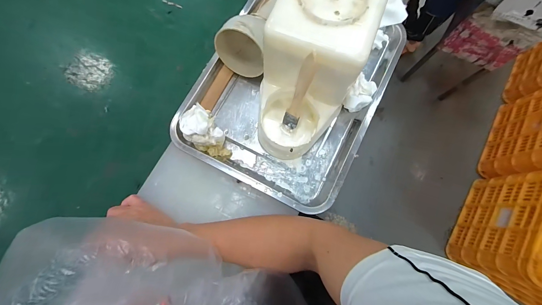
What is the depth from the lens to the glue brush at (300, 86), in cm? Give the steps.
Edges: (313, 54), (287, 128)
Actual size parallel to the image plane ≈ 10.3 cm
Size in pixels = √((313 - 287)² + (128 - 54)²) = 78 px
Focal length ≈ 250 px
Distance from the camera = focal length × actual size / size in pixels = 250 × 10.3 / 78 = 33.0 cm
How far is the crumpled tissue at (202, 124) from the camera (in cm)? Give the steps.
Edges: (192, 106), (221, 144)
Actual size parallel to the image plane ≈ 7.6 cm
Size in pixels = √((221 - 192)² + (144 - 106)²) = 48 px
Distance from the camera = focal length × actual size / size in pixels = 250 × 7.6 / 48 = 39.6 cm
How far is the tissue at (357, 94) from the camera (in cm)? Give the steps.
Edges: (373, 81), (349, 112)
Actual size parallel to the image plane ≈ 6.6 cm
Size in pixels = √((373 - 349)² + (112 - 81)²) = 39 px
Distance from the camera = focal length × actual size / size in pixels = 250 × 6.6 / 39 = 42.3 cm
